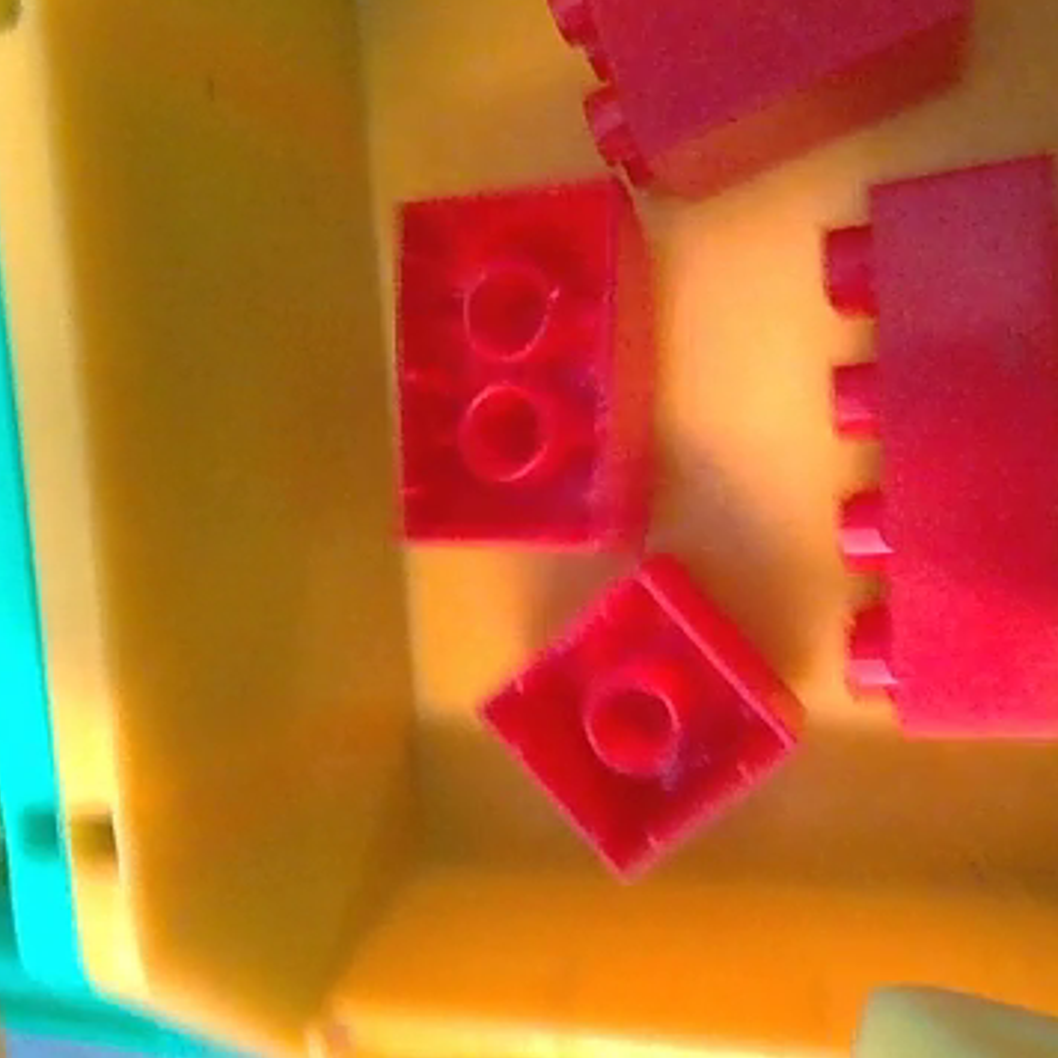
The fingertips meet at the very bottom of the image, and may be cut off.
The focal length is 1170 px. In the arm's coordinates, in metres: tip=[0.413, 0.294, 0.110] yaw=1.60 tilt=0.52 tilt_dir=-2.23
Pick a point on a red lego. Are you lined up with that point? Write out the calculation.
Red lego: pixel (756, 22)
Spot straight below the gripper: (640, 799)
Gap right in the picture ≈ 0.014 m
Gap up in the picture ≈ 0.095 m
Picture right, in the arm's axes = (cos(yaw), sin(yaw)) = (cos(1.60), sin(1.60)) = (-0.029, 1.000)
Picture up, in the arm's axes = (-sin(yaw), cos(yaw)) = (-1.000, -0.029)
Move = gap right * picture right + gap up * picture up = 0.014 * (-0.029, 1.000) + 0.095 * (-1.000, -0.029) = (-0.095, 0.011) m
Goal = tip + move = (0.413, 0.294) + (-0.095, 0.011) = (0.318, 0.305) m
Length of the move = sqrt((-0.095)^2 + 0.011^2) = 0.096 m
Lined up (within 0.02 m)? 0.096 >= 0.02, so no
